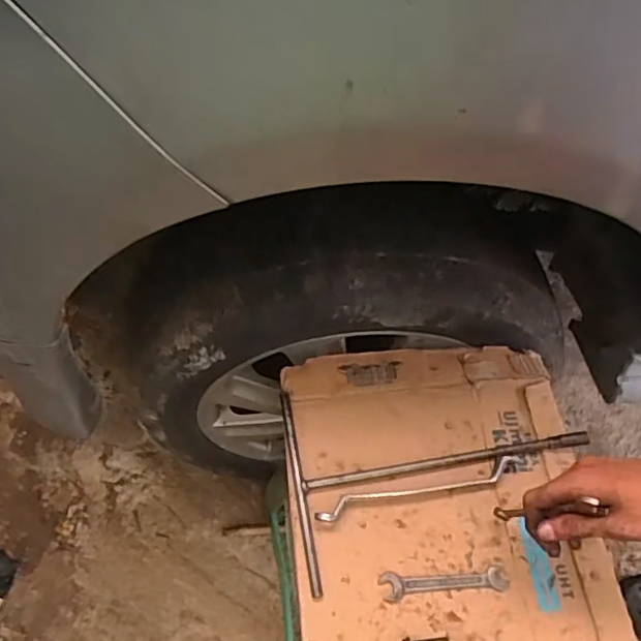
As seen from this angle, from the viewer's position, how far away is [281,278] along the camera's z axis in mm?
581

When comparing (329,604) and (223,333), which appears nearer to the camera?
(329,604)

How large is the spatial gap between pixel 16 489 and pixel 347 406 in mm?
666

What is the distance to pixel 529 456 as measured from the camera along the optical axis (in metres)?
0.598

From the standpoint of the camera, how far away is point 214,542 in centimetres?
98.1

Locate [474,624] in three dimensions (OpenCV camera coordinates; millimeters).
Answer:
(136, 270, 524)

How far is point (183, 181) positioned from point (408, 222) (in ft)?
0.888

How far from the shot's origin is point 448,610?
20.86 inches

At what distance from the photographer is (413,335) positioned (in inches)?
25.79

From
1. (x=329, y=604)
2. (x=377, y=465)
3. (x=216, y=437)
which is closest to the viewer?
(x=329, y=604)

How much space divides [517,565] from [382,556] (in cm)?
12.5

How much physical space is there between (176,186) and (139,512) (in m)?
0.742

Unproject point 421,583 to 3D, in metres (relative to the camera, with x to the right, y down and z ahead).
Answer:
(0.092, 0.240, 0.539)

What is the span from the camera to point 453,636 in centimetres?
52.0

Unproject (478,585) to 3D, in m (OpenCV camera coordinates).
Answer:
(0.144, 0.242, 0.539)

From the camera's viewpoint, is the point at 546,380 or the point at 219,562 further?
the point at 219,562

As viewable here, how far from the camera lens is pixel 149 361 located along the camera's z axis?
0.658m

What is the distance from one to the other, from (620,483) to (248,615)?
2.283ft

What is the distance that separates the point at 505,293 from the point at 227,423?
1.350 ft

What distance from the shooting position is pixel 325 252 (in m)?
0.590

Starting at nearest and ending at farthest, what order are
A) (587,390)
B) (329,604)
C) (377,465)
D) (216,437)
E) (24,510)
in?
1. (329,604)
2. (377,465)
3. (216,437)
4. (24,510)
5. (587,390)

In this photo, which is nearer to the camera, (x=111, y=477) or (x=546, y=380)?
(x=546, y=380)

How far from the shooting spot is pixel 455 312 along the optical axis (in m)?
0.607
